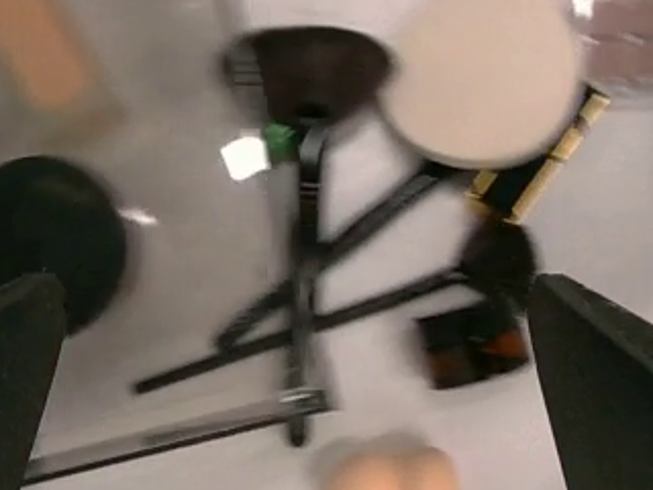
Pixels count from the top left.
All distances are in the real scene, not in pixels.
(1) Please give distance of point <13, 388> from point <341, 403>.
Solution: The distance is about 24.9 centimetres.
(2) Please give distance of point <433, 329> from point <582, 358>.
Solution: The distance is about 21.4 centimetres.
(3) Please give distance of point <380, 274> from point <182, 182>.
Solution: The distance is about 10.2 centimetres.
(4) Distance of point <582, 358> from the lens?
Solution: Roughly 12.0 centimetres.
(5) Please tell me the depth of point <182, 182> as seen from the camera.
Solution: About 37.5 centimetres.
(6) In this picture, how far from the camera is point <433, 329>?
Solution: That's 33.3 centimetres.
